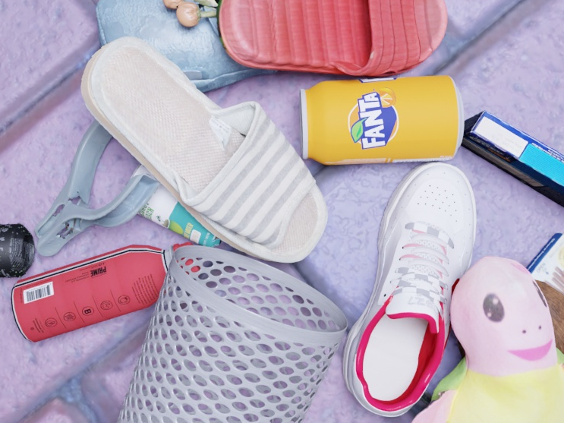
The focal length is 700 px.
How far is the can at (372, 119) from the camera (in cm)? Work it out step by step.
Opposite edges: (301, 123), (463, 116)
Physical size across the line of sight ≈ 15.1 cm
Size in the image = sqrt((463 - 301)^2 + (123 - 116)^2) = 162 px
Depth = focal length * physical size / size in the image = 700 * 15.1 / 162 = 65.2 cm
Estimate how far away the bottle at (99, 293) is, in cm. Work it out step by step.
Opposite edges: (13, 313), (166, 265)
Physical size across the line of sight ≈ 15.4 cm
Size in the image = sqrt((166 - 13)^2 + (313 - 265)^2) = 160 px
Depth = focal length * physical size / size in the image = 700 * 15.4 / 160 = 67.4 cm
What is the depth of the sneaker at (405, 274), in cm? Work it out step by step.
Opposite edges: (449, 163), (375, 414)
Physical size across the line of sight ≈ 23.3 cm
Size in the image = sqrt((449 - 375)^2 + (414 - 163)^2) = 262 px
Depth = focal length * physical size / size in the image = 700 * 23.3 / 262 = 62.3 cm
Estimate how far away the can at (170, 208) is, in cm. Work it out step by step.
Opposite edges: (137, 168), (218, 246)
Physical size across the line of sight ≈ 10.8 cm
Size in the image = sqrt((218 - 137)^2 + (246 - 168)^2) = 112 px
Depth = focal length * physical size / size in the image = 700 * 10.8 / 112 = 67.5 cm
